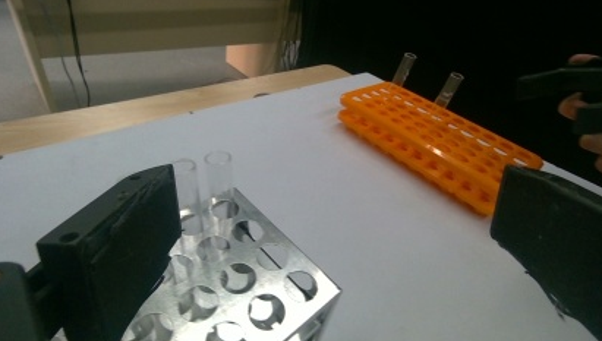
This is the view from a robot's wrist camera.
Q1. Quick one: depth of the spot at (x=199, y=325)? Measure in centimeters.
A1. Roughly 14.4 cm.

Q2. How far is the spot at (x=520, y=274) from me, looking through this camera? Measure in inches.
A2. Approximately 11.9 in.

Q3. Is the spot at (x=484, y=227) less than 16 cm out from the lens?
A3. No

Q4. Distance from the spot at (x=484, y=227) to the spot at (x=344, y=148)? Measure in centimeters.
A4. approx 18.6 cm

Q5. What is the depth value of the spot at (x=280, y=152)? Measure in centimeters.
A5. Somewhere near 39.1 cm.

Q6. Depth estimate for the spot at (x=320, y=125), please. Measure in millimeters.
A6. Roughly 462 mm from the viewpoint.

